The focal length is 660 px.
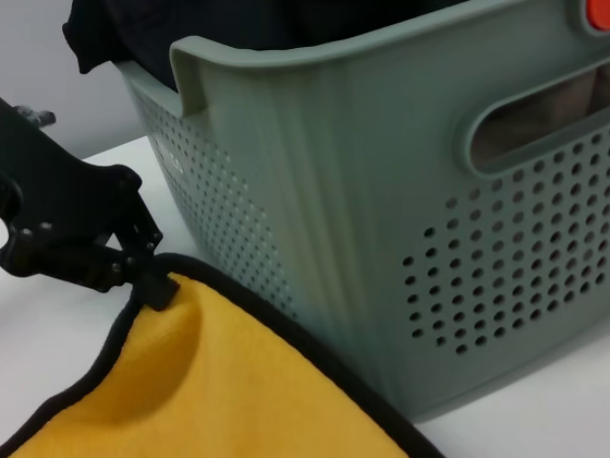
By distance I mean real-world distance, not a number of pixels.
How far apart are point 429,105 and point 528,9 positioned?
0.145ft

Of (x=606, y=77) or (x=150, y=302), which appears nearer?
(x=606, y=77)

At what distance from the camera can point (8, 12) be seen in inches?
23.99

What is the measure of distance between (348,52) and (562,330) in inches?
8.40

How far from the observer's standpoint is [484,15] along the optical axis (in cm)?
21.5

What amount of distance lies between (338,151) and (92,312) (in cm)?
29.6

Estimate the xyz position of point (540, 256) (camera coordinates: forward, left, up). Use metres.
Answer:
(0.300, -0.107, -0.013)

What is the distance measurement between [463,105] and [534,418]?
16.9 cm

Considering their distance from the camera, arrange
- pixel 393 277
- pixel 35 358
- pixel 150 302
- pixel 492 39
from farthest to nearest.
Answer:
pixel 35 358 → pixel 150 302 → pixel 393 277 → pixel 492 39

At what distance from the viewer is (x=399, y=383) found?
12.47 inches

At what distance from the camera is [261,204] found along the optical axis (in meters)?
0.287

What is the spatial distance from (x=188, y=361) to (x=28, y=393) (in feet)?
0.419

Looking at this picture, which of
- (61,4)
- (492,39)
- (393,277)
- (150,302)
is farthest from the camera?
(61,4)

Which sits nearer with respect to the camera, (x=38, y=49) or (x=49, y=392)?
(x=49, y=392)

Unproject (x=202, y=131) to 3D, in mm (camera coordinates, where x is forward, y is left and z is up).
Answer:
(311, 48, 46)

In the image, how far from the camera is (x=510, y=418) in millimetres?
322

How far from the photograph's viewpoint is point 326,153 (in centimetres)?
23.5

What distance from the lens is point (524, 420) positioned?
0.320 meters

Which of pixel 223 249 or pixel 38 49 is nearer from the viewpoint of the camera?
pixel 223 249

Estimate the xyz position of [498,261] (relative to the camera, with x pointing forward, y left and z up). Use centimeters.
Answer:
(29.5, -8.7, -1.4)

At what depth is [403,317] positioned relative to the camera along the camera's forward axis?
0.290 meters

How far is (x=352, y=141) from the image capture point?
232mm
